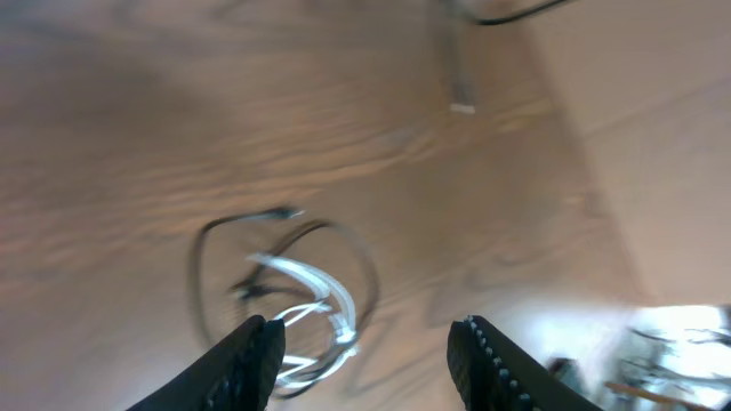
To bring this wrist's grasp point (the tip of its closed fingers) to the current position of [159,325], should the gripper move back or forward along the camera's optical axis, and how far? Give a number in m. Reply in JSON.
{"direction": "forward", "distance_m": 0.245}

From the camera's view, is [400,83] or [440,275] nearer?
[440,275]

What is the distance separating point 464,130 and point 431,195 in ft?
0.504

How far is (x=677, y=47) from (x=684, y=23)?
3.8 cm

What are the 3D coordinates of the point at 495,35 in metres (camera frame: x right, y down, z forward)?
(0.262, -0.352, 0.763)

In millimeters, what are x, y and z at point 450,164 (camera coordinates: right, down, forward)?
(131, -65, 593)

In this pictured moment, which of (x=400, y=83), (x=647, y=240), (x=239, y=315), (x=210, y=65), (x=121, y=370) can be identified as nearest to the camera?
(x=121, y=370)

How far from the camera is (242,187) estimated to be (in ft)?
1.356

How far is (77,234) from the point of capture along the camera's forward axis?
326 millimetres

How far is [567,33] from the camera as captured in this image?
77.9cm

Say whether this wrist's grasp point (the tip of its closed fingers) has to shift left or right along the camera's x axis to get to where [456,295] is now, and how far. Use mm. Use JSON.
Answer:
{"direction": "right", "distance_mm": 127}

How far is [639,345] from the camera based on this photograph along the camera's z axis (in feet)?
2.412

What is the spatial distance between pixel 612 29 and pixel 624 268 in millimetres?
488

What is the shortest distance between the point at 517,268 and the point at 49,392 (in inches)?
23.41

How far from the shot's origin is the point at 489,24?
763 mm

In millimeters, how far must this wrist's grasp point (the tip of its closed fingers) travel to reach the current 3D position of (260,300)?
324

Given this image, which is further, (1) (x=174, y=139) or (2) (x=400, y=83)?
(2) (x=400, y=83)

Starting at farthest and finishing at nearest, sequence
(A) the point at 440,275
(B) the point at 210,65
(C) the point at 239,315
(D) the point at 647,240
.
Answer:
(D) the point at 647,240 > (A) the point at 440,275 > (B) the point at 210,65 > (C) the point at 239,315

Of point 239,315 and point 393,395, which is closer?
point 239,315

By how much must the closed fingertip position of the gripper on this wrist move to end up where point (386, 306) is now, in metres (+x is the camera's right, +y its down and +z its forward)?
(0.024, 0.093, 0.371)

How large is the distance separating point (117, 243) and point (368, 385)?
11.92 inches

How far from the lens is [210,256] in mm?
378

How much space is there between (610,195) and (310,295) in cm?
72.0

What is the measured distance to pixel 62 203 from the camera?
32.7 centimetres

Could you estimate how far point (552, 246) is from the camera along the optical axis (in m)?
0.673

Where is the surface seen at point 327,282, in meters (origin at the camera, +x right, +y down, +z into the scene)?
(-0.048, 0.090, 0.436)

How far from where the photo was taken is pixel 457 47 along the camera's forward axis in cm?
68.5
